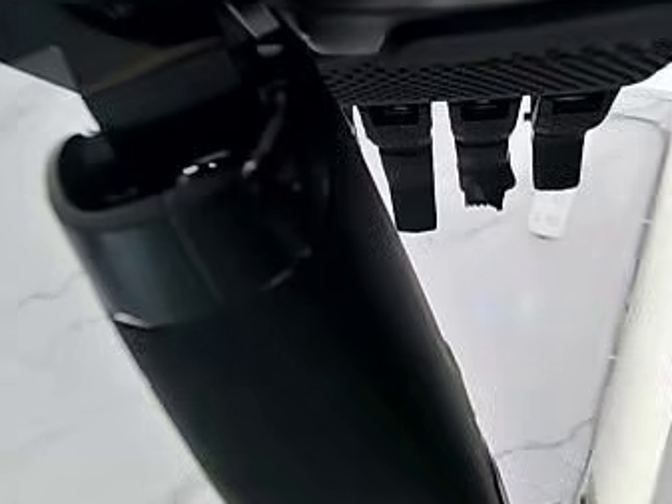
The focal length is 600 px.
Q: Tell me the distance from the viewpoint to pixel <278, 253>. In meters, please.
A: 0.062
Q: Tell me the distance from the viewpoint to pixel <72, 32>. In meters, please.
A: 0.059
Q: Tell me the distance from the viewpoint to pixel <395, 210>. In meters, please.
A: 0.187
